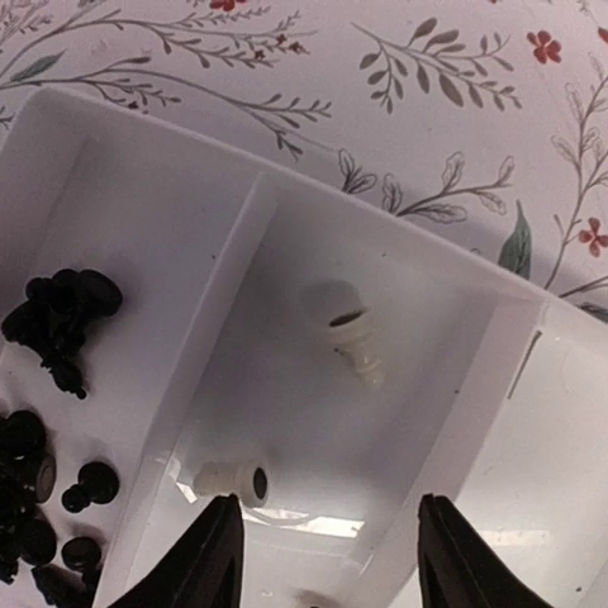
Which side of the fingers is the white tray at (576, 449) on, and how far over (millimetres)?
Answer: right by 90 millimetres
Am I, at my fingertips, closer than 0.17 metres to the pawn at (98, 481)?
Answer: yes
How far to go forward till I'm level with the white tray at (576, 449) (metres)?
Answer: approximately 0.035 metres
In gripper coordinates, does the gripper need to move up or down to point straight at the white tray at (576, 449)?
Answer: down
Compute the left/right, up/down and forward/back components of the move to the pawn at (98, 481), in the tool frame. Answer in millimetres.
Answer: left by 80 millimetres, then down by 24 millimetres, then forward by 23 millimetres
